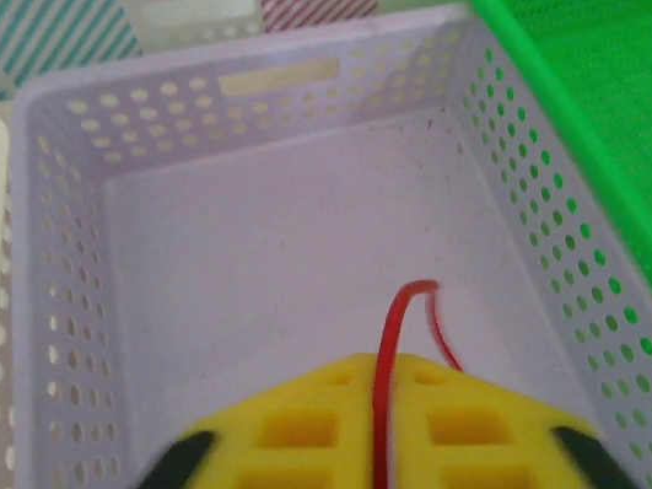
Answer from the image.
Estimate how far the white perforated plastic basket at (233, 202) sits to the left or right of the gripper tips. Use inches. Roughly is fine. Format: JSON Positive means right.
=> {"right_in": -4}
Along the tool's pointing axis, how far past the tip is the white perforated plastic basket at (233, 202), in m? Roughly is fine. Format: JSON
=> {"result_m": 0.20}
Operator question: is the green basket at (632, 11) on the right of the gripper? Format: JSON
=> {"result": true}
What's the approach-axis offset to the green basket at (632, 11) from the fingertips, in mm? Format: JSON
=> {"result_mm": 354}
